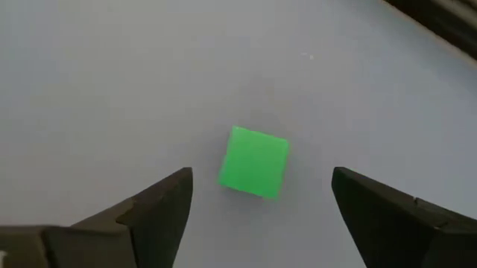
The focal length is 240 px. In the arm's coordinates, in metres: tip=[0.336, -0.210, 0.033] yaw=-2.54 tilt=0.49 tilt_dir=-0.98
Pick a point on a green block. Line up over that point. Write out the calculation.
Green block: pixel (254, 164)
Where the gripper would land: (262, 176)
Gap right in the image ≈ -0.004 m
Gap up in the image ≈ 0.005 m
Image right, in the arm's axes = (cos(yaw), sin(yaw)) = (cos(-2.54), sin(-2.54)) = (-0.824, -0.566)
Image up, in the arm's axes = (-sin(yaw), cos(yaw)) = (0.566, -0.824)
Move = gap right × image right + gap up × image up = -0.004 × (-0.824, -0.566) + 0.005 × (0.566, -0.824) = (0.006, -0.002) m
Target = tip + move = (0.336, -0.210) + (0.006, -0.002) = (0.342, -0.212) m
Distance to move = √(0.006² + (-0.002)²) = 0.006 m
Lined up to begin with (within 0.02 m)? 0.006 < 0.02, so yes
